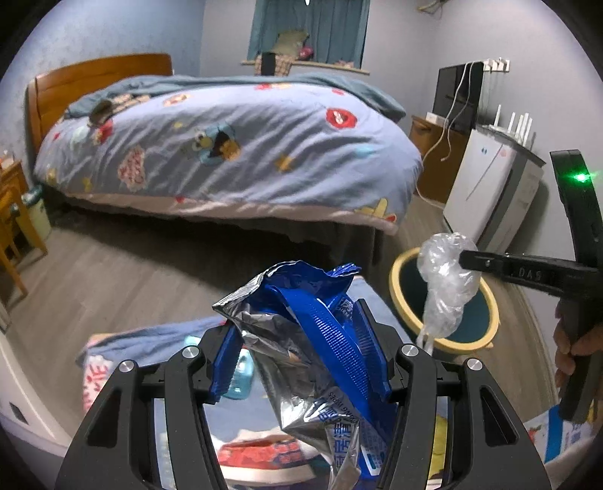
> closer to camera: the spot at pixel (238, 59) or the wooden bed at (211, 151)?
the wooden bed at (211, 151)
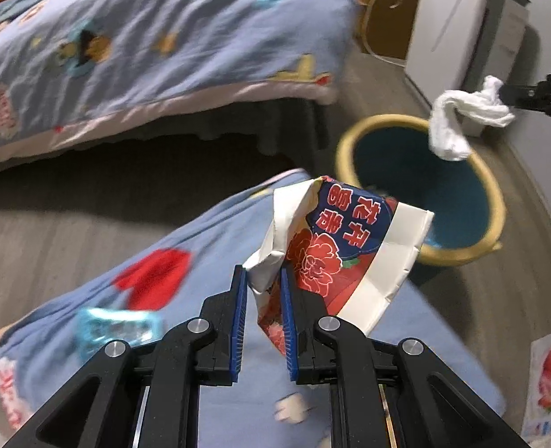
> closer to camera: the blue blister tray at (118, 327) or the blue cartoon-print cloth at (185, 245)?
the blue blister tray
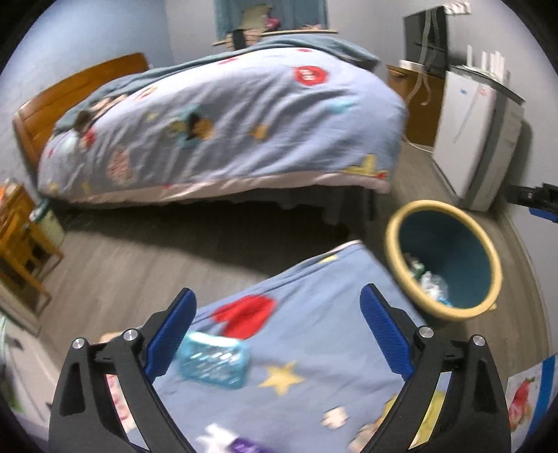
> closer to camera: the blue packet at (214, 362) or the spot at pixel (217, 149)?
the blue packet at (214, 362)
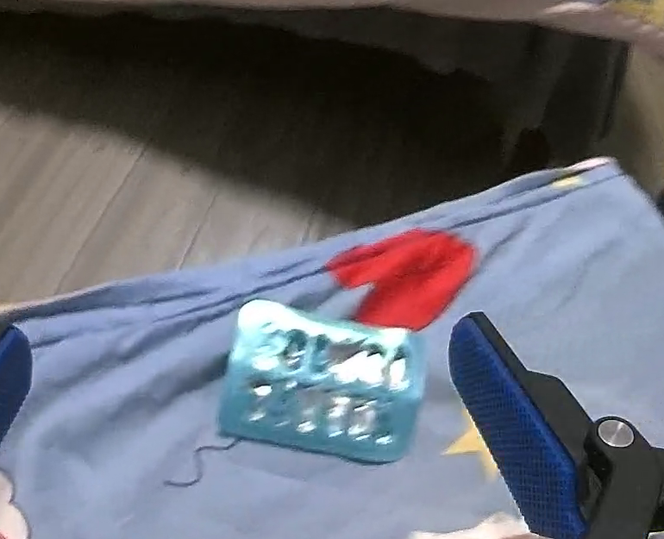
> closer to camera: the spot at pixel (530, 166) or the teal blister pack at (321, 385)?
the teal blister pack at (321, 385)
